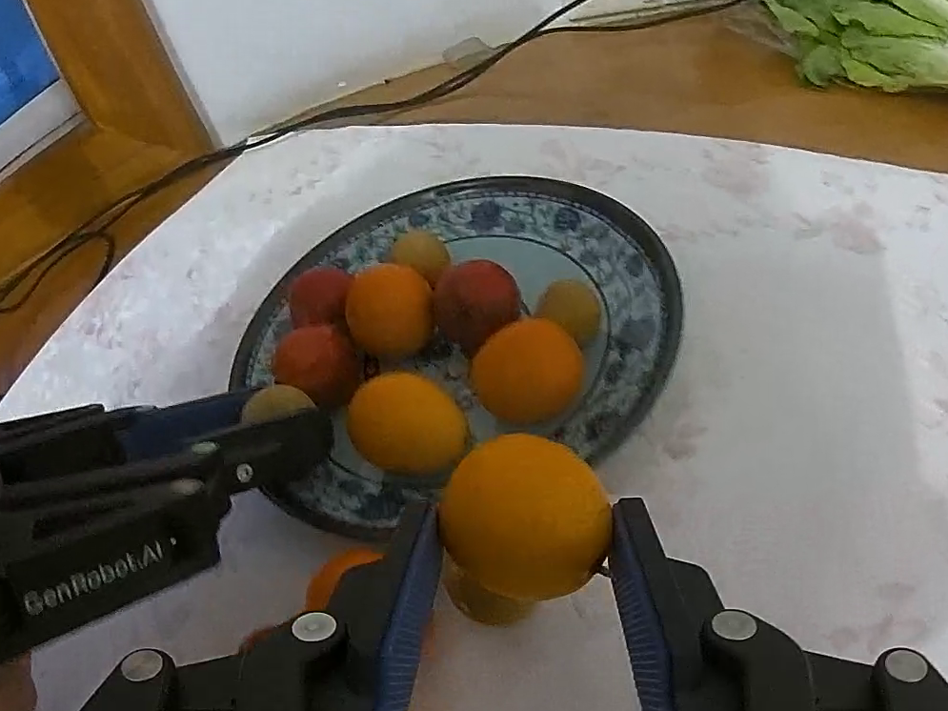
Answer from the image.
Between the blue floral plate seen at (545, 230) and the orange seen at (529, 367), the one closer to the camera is the orange.
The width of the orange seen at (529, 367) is 34 millimetres.
